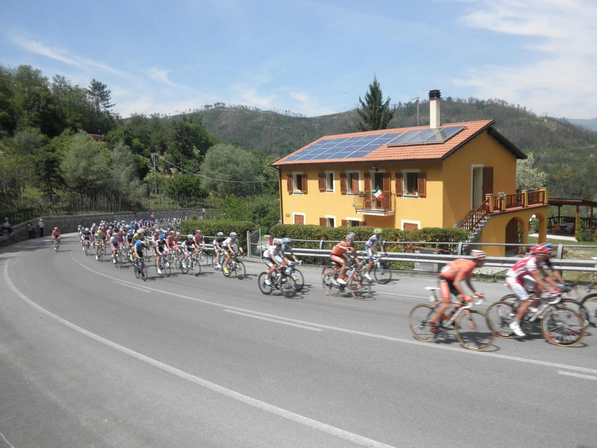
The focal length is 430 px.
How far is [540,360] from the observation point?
689cm

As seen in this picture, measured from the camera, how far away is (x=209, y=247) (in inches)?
842

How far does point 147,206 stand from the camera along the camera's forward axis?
54.0m

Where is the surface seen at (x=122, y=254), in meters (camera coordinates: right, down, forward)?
(-9.70, 1.69, 23.47)

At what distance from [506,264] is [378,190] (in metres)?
12.4

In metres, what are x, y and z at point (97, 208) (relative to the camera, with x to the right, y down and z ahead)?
(-22.67, -1.80, 48.03)

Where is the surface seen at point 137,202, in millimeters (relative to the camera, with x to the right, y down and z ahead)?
(-19838, -2708, 52562)

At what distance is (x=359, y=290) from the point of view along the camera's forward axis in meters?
12.1

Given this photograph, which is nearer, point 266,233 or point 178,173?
point 266,233

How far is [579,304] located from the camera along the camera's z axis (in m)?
7.83

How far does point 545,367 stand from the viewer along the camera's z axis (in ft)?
21.6

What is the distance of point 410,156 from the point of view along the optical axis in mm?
23031

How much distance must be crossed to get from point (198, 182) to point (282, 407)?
58.4 metres

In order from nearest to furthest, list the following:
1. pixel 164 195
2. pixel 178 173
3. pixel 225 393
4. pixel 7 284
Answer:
1. pixel 225 393
2. pixel 7 284
3. pixel 164 195
4. pixel 178 173

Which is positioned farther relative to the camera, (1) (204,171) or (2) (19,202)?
(1) (204,171)

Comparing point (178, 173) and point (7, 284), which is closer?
point (7, 284)

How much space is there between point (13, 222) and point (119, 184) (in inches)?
566

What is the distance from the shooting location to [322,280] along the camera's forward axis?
12.9 meters

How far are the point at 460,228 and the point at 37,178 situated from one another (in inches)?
1779

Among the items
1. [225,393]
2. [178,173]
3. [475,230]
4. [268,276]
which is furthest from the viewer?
[178,173]

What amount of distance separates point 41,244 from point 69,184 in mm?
16489

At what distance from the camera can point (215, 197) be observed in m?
66.5

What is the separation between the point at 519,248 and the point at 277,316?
20.6 m
